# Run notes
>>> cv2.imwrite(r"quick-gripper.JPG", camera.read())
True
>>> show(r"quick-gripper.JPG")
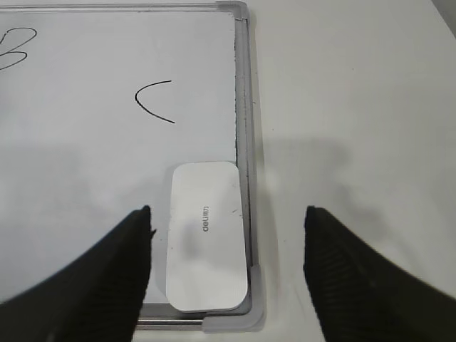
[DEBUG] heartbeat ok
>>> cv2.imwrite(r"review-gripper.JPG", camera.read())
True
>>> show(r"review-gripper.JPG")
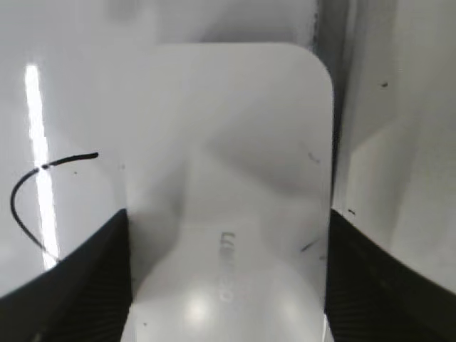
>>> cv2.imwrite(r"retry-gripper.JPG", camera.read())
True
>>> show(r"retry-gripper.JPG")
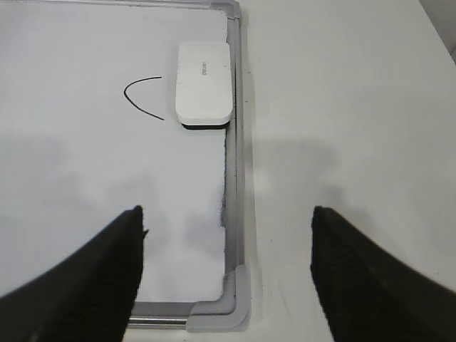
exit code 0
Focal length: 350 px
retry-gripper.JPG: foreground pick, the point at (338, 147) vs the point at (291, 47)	point at (338, 147)
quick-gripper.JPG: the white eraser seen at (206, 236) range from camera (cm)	27.9
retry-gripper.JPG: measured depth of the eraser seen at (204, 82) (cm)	38.4
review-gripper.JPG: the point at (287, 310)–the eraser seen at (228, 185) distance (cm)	4.4
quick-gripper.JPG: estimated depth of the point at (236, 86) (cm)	42.7
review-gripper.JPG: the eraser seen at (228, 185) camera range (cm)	10.2
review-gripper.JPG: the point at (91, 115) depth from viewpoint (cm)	13.8
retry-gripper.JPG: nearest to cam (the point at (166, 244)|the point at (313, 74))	point at (166, 244)
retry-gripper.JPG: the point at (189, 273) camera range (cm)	29.4
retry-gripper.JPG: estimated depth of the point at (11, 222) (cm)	31.3
